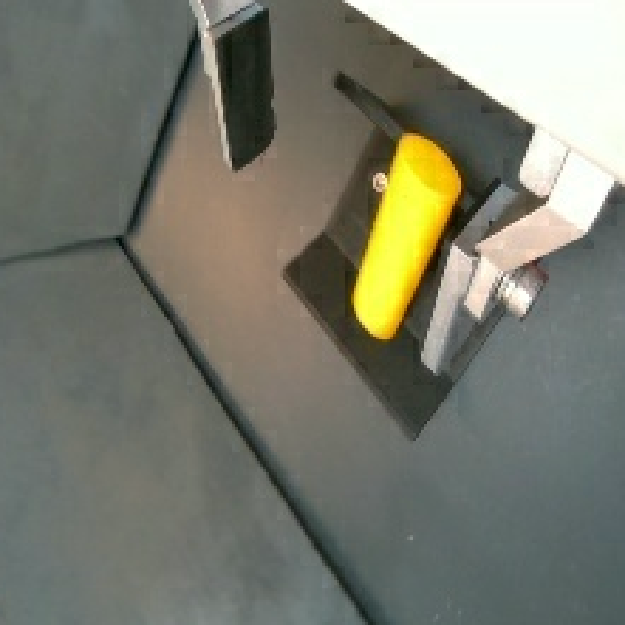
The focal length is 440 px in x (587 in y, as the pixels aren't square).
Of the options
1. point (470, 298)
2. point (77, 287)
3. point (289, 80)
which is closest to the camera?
point (470, 298)

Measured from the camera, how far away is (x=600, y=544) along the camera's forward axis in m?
0.250

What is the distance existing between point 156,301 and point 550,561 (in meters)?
0.354

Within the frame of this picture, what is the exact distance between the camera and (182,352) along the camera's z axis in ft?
1.299

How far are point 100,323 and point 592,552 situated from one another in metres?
0.401

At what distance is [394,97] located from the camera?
0.950ft

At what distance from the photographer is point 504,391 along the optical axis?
0.886ft

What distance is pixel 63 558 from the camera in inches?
13.23

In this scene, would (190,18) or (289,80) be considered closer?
(289,80)

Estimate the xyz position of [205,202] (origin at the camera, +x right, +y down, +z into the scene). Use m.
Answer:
(-0.092, -0.071, 0.380)

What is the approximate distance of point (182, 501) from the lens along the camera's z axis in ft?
1.150

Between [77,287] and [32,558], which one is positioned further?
[77,287]

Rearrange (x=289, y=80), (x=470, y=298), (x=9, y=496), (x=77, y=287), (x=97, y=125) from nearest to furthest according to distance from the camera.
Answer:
(x=470, y=298) → (x=289, y=80) → (x=9, y=496) → (x=97, y=125) → (x=77, y=287)

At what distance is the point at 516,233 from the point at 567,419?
0.197 m

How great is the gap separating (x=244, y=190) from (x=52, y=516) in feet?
0.810

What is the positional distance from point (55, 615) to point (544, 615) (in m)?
0.339

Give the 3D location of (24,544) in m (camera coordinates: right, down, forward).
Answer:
(-0.224, 0.135, 0.339)

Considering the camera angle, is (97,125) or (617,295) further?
(97,125)

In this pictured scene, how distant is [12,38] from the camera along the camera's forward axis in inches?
13.77

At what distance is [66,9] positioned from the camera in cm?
34.5

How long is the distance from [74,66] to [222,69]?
288mm

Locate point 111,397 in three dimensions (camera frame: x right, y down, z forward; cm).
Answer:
(-17.4, 5.5, 38.1)

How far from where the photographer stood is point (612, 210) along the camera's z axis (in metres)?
0.235
